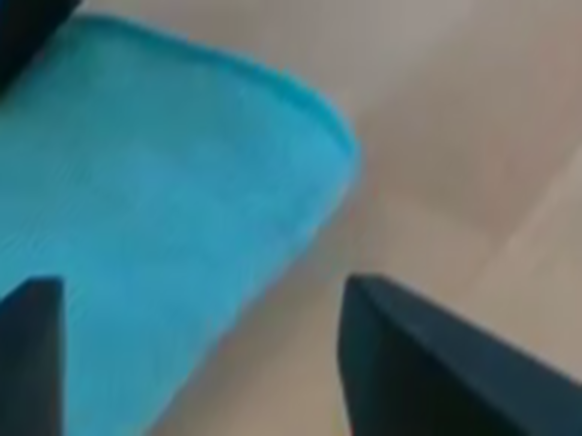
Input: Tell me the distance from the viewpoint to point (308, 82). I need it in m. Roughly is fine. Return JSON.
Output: {"answer_m": 0.28}
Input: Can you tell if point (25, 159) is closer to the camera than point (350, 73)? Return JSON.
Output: {"answer": true}
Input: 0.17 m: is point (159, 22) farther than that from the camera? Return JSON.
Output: {"answer": true}
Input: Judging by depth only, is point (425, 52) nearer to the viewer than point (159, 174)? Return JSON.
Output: {"answer": false}
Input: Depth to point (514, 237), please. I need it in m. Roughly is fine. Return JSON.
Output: {"answer_m": 0.25}
